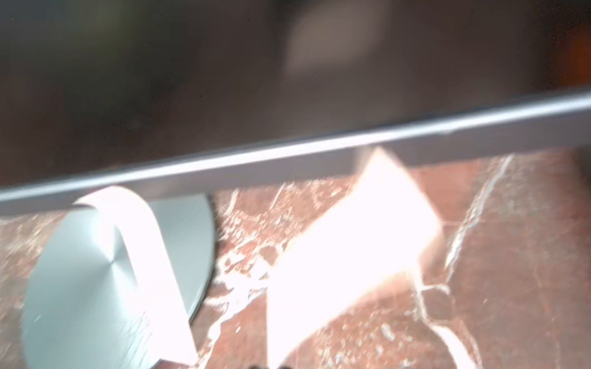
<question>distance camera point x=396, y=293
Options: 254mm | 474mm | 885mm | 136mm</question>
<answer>254mm</answer>
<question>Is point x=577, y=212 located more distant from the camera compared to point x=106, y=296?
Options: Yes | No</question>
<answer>No</answer>
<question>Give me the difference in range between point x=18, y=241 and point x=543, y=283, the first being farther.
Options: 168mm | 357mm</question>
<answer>168mm</answer>
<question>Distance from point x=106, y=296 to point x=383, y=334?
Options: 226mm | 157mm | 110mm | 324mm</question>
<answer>226mm</answer>
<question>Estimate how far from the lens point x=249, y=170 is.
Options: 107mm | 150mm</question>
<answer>107mm</answer>
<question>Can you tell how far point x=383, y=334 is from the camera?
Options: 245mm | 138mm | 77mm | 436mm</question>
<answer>245mm</answer>
